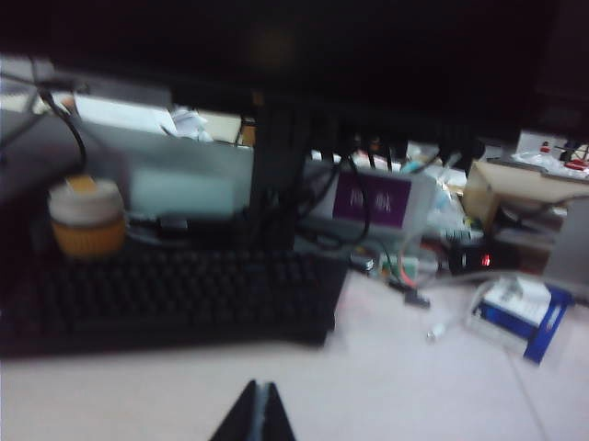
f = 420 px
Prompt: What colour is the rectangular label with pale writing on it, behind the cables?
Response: The label is purple.

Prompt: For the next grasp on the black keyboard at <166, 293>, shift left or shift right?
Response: left

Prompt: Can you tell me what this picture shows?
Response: It is a blurry view of a cluttered pale desk with a keyboard, a cup, tangled cables and various boxes beneath a dark screen-like shape, with dark gripper tips at the bottom edge.

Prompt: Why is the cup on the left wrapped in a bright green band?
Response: The band around the cup on the left is actually orange-yellow, not green.

